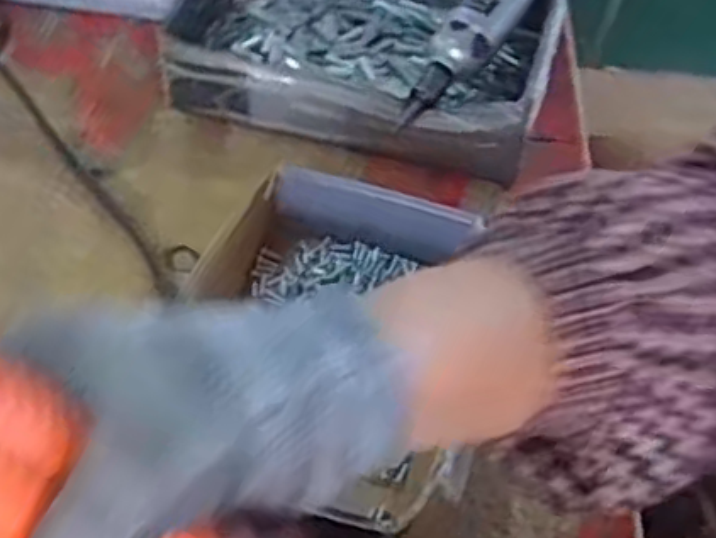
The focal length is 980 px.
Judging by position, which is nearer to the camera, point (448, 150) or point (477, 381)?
point (477, 381)

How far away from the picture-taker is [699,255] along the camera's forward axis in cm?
30.5

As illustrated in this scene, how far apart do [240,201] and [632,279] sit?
0.353m

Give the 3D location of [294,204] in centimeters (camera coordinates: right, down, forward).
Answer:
(-3.7, -3.7, 56.5)

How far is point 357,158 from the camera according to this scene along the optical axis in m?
0.640

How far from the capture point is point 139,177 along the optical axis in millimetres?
622

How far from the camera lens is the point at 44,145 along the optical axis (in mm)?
635

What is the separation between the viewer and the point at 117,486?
0.693ft

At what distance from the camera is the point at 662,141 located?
781mm

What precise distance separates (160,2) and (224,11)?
2.23 inches

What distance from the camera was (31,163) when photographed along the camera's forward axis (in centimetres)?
62.1

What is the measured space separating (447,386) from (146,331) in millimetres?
85

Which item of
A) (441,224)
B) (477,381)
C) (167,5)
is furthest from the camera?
(167,5)

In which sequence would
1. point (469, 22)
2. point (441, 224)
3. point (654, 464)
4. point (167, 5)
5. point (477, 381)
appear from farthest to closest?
1. point (167, 5)
2. point (469, 22)
3. point (441, 224)
4. point (654, 464)
5. point (477, 381)

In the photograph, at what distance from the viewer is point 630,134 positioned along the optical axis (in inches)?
30.31

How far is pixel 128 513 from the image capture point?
8.21 inches

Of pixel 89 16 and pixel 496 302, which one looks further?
pixel 89 16

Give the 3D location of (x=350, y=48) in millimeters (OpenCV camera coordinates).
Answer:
(-5, -158, 700)

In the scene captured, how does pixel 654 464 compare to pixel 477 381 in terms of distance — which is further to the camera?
pixel 654 464

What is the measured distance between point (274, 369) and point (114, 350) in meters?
0.042

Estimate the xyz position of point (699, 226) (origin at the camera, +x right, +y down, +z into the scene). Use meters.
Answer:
(0.103, -0.013, 0.309)

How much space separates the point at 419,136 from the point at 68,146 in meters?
0.233

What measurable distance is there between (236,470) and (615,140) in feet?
2.001
